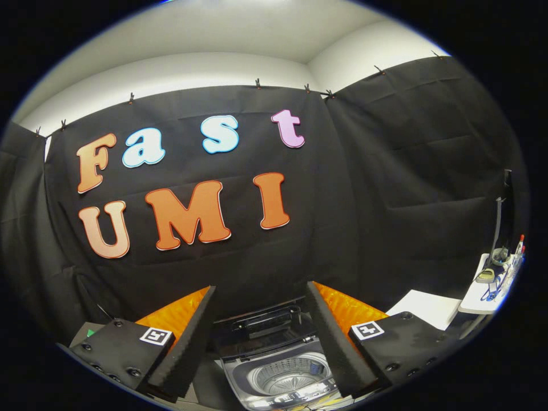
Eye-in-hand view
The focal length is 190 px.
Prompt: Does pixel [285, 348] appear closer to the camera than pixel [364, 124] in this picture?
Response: Yep.

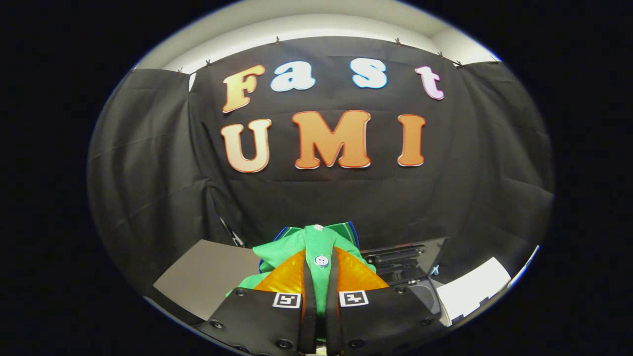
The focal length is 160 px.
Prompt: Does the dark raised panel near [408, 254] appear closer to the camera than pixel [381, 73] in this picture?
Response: Yep.

